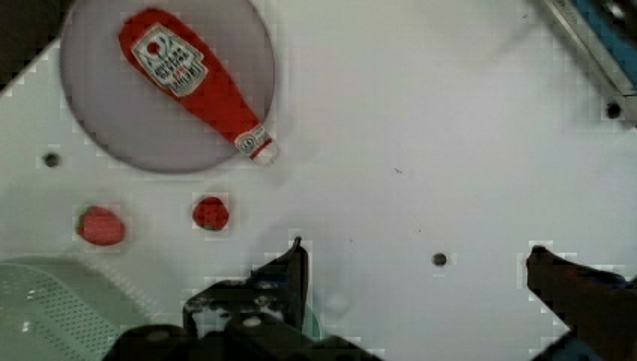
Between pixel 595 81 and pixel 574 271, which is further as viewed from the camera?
pixel 595 81

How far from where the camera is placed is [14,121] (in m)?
0.564

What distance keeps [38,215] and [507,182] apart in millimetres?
561

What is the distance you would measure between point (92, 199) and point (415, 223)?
15.24 inches

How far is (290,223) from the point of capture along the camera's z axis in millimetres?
553

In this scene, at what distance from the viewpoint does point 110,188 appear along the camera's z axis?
1.829ft

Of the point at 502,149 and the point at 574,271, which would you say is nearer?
the point at 574,271

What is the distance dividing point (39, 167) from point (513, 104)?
0.571m

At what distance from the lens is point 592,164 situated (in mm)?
551

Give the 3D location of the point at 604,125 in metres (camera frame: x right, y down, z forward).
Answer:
(0.329, -0.059, 0.548)

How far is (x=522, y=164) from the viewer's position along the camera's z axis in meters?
0.554

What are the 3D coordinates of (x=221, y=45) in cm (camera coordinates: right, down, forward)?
(-11.8, -14.7, 52.7)

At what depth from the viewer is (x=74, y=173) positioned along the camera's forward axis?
55.9 cm

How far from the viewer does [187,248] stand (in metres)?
0.555

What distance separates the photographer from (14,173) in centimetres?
55.9

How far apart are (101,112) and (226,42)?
0.167 meters

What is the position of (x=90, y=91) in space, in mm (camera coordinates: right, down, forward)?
(-273, -98, 541)

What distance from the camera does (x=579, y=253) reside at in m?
0.544

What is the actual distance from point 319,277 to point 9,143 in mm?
408

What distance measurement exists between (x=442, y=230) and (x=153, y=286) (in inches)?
13.73

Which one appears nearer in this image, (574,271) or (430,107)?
(574,271)
